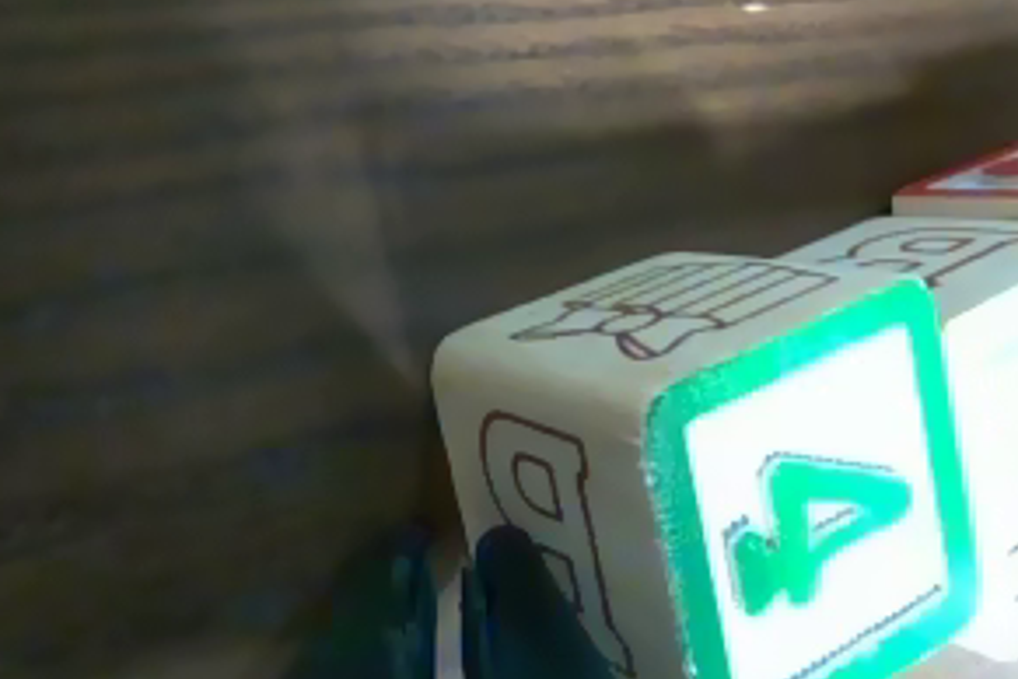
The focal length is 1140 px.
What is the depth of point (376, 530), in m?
0.10
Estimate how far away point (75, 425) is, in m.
0.08
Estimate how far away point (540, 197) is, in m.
0.10
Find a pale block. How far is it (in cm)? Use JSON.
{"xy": [690, 411], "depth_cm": 7.5}
